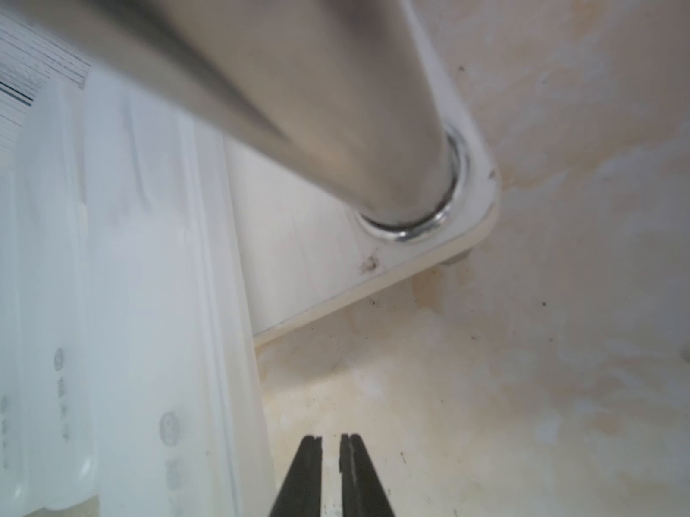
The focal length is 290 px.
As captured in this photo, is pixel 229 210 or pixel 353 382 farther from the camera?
pixel 353 382

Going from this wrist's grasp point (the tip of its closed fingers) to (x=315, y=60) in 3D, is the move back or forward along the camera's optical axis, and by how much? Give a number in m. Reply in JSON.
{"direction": "back", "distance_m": 0.056}

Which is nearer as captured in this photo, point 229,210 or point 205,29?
point 205,29

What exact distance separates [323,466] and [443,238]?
136mm

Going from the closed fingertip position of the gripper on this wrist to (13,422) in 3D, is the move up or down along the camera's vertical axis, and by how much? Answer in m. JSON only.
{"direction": "down", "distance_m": 0.031}

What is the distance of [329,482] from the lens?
145 mm

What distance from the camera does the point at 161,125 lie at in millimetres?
122

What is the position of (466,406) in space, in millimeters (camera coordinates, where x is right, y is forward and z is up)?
(50, 121, -58)

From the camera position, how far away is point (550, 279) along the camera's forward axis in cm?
11.3

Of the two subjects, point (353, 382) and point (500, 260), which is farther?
point (353, 382)

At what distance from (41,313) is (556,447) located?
24.9 centimetres

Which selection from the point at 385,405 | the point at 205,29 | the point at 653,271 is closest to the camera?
the point at 205,29

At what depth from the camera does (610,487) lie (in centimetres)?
9.8

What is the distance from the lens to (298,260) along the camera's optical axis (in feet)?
0.294

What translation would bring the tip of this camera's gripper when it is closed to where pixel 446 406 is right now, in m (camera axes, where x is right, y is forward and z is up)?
(0.047, 0.032, -0.004)

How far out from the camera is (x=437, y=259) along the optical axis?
0.072 m

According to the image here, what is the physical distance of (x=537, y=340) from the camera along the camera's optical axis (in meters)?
0.113

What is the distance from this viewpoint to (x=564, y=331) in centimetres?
10.9

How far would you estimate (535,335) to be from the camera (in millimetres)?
113

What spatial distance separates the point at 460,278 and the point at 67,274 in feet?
0.629

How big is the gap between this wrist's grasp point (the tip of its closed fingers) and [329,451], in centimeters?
6.7

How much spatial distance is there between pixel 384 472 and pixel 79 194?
202 mm

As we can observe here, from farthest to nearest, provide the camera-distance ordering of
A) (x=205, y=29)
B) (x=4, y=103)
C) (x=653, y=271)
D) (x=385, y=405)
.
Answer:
(x=4, y=103) > (x=385, y=405) > (x=653, y=271) > (x=205, y=29)

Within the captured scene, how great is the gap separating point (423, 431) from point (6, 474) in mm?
230

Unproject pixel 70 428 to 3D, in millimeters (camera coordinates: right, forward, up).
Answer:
(-125, 122, -72)

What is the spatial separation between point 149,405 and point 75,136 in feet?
0.499

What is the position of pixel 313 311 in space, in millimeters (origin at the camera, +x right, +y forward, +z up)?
(-10, 86, -15)
